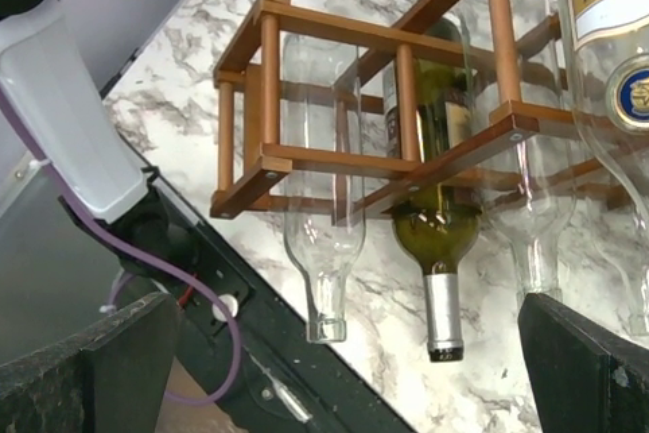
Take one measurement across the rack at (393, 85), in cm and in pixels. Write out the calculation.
Real size ≈ 26.4 cm
Edges: (218, 130), (537, 48)
Apparent size = √((537 - 218)² + (130 - 48)²) = 329 px
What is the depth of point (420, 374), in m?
0.55
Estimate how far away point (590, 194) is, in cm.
50.8
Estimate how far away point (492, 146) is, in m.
0.35
